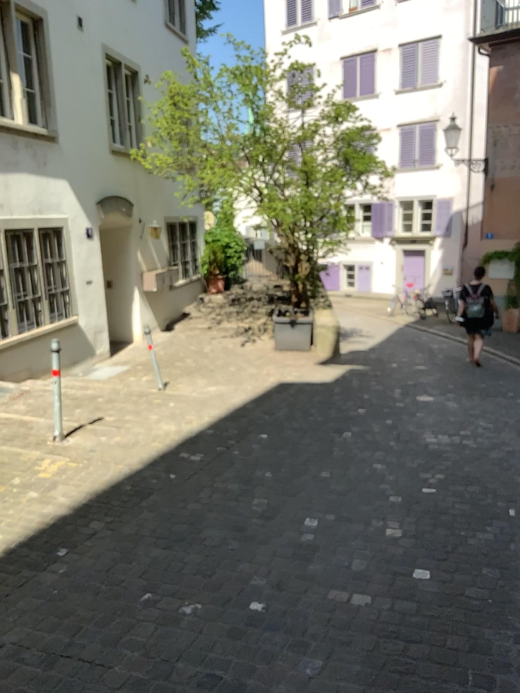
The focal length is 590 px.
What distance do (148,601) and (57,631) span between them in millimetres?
413

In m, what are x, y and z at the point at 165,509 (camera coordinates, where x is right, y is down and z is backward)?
(-0.61, 1.05, -3.72)

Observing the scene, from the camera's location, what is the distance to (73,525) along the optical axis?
11.4ft

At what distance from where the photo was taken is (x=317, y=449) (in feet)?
16.1

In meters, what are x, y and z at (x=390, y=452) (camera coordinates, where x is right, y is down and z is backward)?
(1.06, 0.88, -4.80)

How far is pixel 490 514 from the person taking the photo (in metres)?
3.56

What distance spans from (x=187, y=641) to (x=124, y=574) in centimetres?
67

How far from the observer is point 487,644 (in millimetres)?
2367

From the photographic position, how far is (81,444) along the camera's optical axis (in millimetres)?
4910

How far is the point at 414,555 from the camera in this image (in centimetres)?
309

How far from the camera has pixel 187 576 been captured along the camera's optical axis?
292 cm

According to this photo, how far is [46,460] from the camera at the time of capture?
177 inches

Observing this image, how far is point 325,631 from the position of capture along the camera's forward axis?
2.46 metres

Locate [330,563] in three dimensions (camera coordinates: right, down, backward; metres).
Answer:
(0.36, 1.13, -3.02)

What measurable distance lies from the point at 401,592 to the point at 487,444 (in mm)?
2512

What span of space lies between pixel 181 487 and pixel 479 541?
1949 mm
